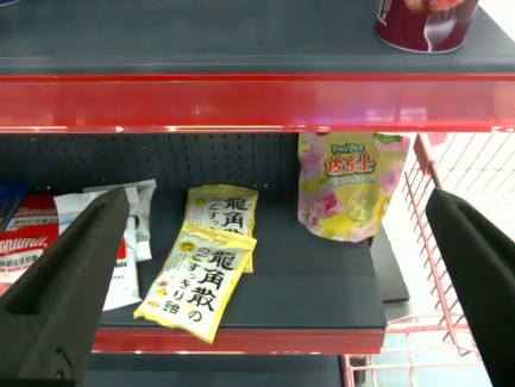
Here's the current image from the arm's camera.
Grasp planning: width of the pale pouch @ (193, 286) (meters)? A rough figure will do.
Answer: Close to 0.12 m.
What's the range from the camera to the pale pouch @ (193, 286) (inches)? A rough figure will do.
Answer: I'd say 24 in.
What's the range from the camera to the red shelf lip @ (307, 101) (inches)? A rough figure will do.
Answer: Looks like 11 in.
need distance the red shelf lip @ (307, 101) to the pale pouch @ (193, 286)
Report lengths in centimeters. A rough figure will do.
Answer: Approximately 40 cm.
